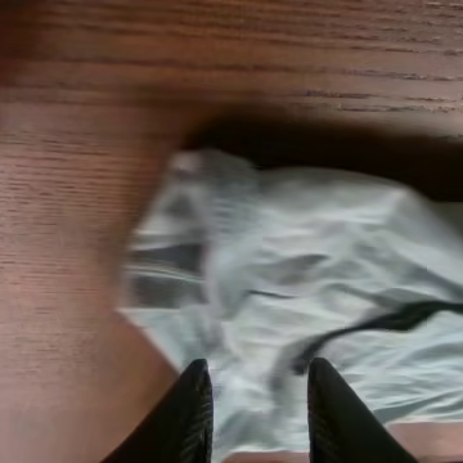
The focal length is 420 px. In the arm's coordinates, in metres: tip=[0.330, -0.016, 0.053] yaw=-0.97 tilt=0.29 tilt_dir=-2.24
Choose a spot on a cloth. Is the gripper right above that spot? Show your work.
Cloth: pixel (283, 255)
Going straight down, the gripper lands at: (248, 241)
Error right in the image: about 0.011 m
Error up in the image: about -0.007 m
Image right, in the arm's axes = (cos(yaw), sin(yaw)) = (cos(-0.97), sin(-0.97)) = (0.565, -0.825)
Image up, in the arm's axes = (-sin(yaw), cos(yaw)) = (0.825, 0.565)
Move = error right * image right + error up * image up = 0.011 * (0.565, -0.825) + (-0.007) * (0.825, 0.565) = (0.000, -0.013) m
Goal = tip + move = (0.330, -0.016) + (0.000, -0.013) = (0.330, -0.029) m
Distance to move = sqrt(0.000^2 + (-0.013)^2) = 0.013 m
Lined up (within 0.02 m)? 0.013 < 0.02, so yes
